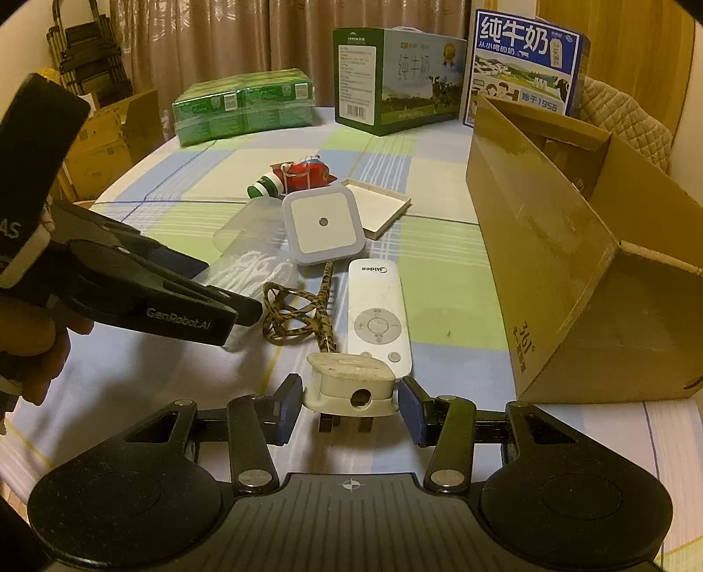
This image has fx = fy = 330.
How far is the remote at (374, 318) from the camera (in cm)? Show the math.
Actual span ≈ 4.0 cm
Opposite edges: (348, 318), (405, 318)
Span in pixels = 405 - 348 = 57 px
Depth = focal length · actual span / span in pixels = 330 · 4.0 / 57 = 23.2 cm
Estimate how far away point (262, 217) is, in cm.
32.9
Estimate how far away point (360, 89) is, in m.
0.488
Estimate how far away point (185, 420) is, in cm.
7.6
